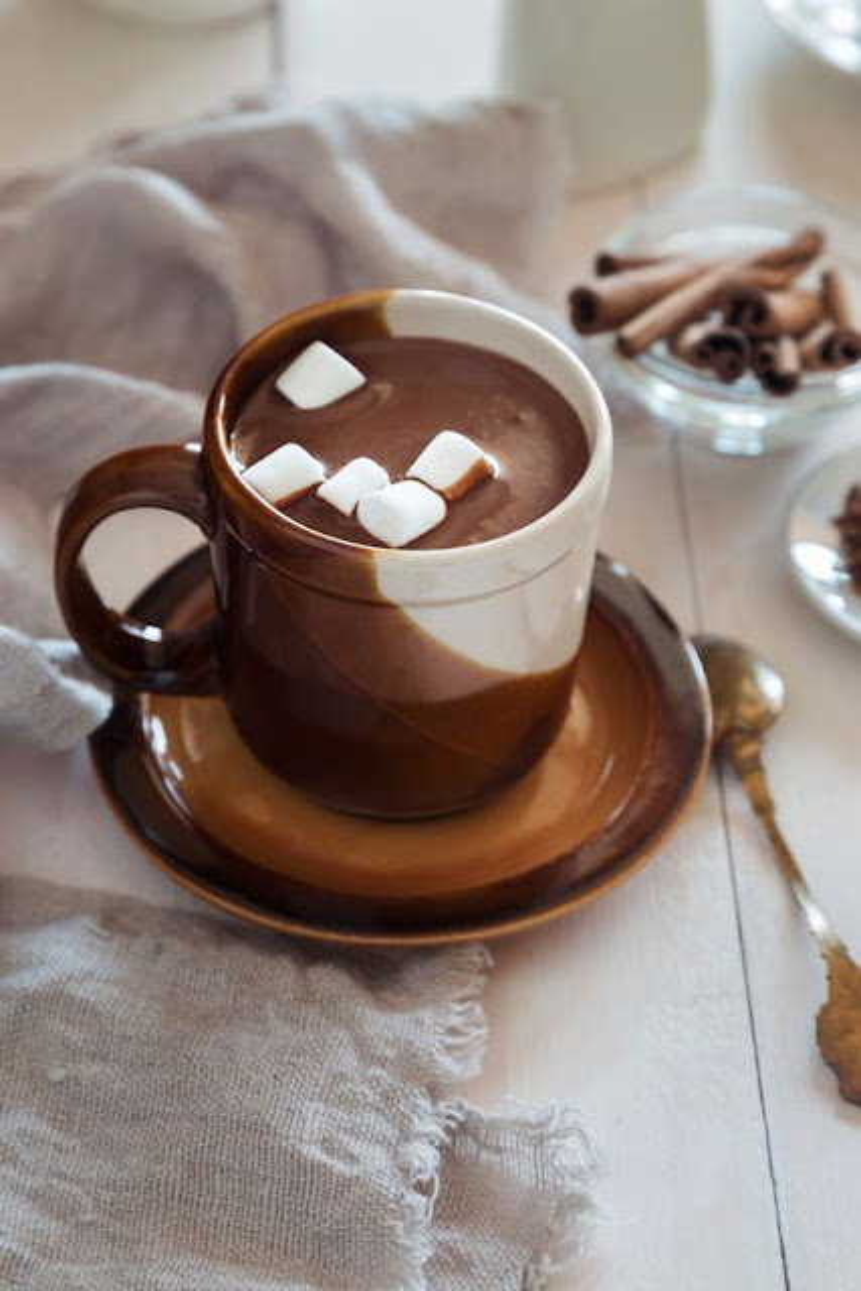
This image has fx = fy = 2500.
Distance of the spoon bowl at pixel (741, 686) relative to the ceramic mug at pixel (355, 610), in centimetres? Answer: about 13.4 centimetres
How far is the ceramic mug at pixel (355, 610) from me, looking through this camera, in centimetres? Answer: about 54.5 centimetres
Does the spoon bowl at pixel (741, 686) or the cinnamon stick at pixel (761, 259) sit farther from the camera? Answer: the cinnamon stick
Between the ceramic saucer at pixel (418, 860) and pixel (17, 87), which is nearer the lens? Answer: the ceramic saucer at pixel (418, 860)
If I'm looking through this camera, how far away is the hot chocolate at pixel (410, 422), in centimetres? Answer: about 57.8 centimetres
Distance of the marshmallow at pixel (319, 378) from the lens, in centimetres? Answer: about 58.1 centimetres
